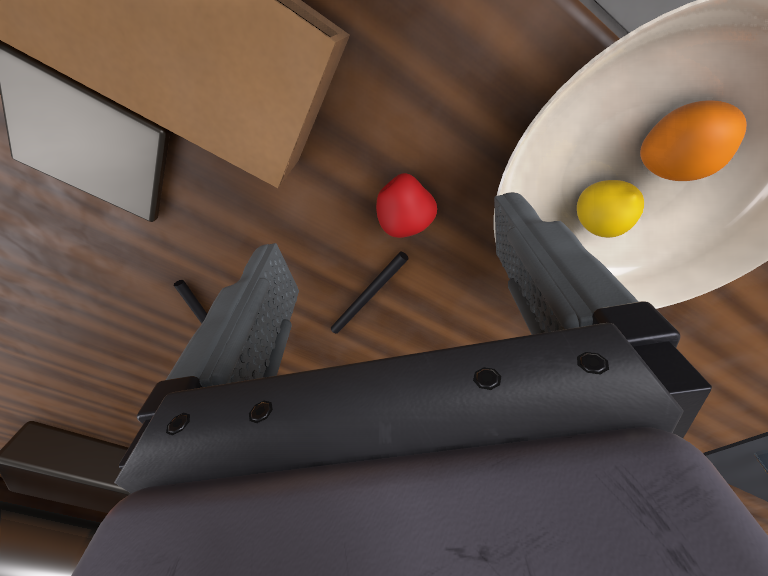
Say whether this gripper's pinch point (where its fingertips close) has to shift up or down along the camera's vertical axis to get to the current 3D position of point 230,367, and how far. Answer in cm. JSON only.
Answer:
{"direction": "down", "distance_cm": 4.1}

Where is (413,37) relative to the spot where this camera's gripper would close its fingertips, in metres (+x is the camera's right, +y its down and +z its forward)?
(0.018, -0.151, 0.076)

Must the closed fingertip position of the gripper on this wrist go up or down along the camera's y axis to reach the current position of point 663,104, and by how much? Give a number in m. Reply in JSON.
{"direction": "up", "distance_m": 0.110}

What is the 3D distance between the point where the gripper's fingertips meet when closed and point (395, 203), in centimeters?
12.2

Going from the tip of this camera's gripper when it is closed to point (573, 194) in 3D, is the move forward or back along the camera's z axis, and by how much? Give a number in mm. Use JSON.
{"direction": "forward", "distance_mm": 130}

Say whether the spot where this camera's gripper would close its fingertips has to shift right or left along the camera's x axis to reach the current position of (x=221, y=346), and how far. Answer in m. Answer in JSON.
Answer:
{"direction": "left", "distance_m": 0.050}

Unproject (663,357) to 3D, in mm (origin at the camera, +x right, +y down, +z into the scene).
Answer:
(55, 14, 67)

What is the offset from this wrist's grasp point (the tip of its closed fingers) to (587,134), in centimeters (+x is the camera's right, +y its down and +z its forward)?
(15.0, -9.6, 10.0)

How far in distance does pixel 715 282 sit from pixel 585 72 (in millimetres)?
209

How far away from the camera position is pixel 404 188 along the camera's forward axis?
0.860 feet

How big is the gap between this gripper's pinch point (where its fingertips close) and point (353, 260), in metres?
0.20

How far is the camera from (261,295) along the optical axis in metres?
0.12

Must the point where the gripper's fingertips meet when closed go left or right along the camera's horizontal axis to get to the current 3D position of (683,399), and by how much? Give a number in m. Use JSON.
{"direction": "right", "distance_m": 0.053}

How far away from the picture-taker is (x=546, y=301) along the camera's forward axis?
9.1 centimetres

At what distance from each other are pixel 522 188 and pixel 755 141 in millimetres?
157

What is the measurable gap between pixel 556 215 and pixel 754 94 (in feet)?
0.44

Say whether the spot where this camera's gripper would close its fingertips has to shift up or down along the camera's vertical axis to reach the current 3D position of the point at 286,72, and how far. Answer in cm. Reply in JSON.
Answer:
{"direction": "up", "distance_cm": 10.9}

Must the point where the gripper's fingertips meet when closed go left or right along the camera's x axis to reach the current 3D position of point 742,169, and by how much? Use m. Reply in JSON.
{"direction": "right", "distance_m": 0.265}

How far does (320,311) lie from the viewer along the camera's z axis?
40.6cm

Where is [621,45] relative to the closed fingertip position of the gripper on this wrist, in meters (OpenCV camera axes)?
(0.127, -0.113, 0.031)
